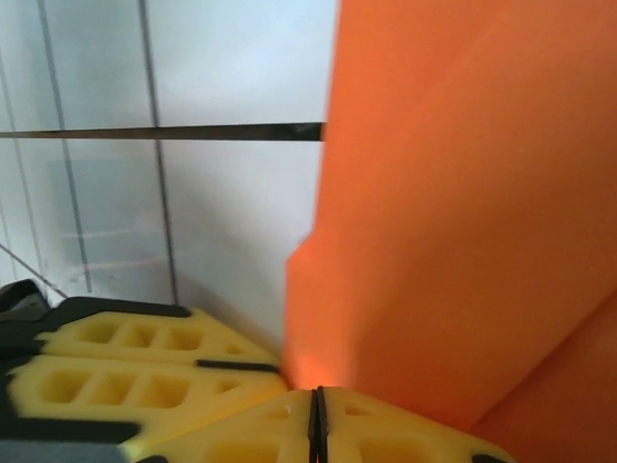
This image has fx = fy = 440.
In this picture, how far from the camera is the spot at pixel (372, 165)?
Roughly 3.1 inches from the viewpoint.
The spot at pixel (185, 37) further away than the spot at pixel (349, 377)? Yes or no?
Yes
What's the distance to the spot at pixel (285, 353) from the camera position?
It's roughly 4.4 inches from the lens.
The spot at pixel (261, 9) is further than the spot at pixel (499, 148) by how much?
Around 1.5 inches, I think.
